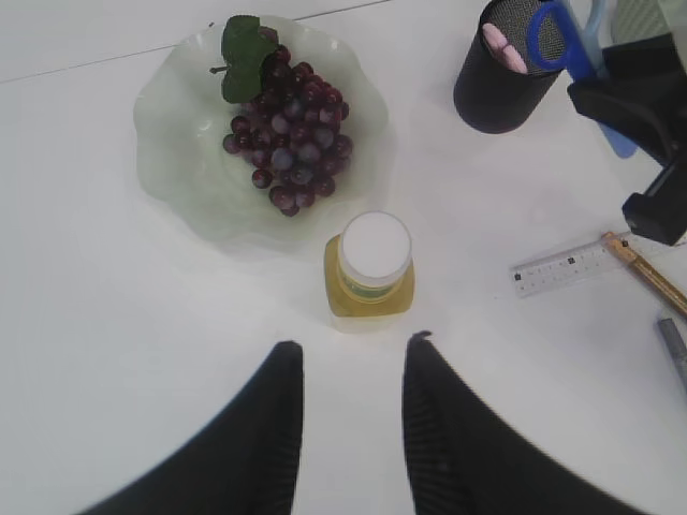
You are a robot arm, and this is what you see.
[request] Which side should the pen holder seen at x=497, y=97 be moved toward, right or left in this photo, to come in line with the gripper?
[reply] left
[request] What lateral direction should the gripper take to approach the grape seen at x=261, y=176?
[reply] left
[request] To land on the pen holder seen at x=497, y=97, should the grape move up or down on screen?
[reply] up
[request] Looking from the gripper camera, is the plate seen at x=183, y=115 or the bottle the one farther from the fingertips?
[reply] plate
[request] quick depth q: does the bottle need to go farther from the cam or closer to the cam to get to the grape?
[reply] farther
